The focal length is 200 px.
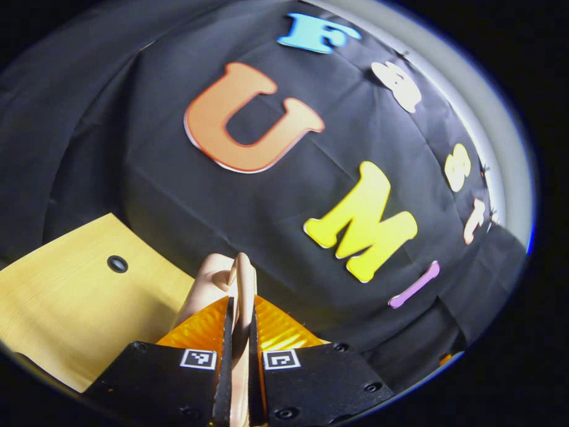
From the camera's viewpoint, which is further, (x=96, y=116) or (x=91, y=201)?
(x=91, y=201)

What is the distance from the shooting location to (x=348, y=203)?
46.3 centimetres

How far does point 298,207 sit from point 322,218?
68mm

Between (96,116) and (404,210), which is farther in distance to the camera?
(404,210)

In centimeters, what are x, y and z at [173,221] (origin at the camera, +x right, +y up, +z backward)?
(-25.9, -2.2, -40.6)

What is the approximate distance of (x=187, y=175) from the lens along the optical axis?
14.96 inches

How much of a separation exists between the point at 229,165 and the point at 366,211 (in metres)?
0.357

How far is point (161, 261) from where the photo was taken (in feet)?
1.387

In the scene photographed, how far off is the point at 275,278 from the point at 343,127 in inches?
18.38

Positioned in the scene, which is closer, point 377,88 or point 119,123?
point 119,123

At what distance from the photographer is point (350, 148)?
0.435 m

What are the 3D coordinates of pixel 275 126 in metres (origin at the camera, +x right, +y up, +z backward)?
(-0.012, 0.215, -0.393)

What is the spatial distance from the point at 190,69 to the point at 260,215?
1.417 ft

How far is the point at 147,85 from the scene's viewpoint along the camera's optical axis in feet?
0.858

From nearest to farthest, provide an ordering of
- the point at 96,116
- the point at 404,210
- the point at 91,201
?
the point at 96,116 → the point at 91,201 → the point at 404,210

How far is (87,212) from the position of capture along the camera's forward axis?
1.100ft

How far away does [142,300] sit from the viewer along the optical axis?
0.289 m

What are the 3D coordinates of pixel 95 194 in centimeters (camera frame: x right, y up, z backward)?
(-48.2, 5.7, -32.9)

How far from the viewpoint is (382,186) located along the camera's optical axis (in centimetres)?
46.6

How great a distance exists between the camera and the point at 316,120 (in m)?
0.407

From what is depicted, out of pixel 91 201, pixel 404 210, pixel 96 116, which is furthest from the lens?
pixel 404 210

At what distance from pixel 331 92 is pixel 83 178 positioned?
0.685m

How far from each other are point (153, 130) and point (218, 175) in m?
0.196
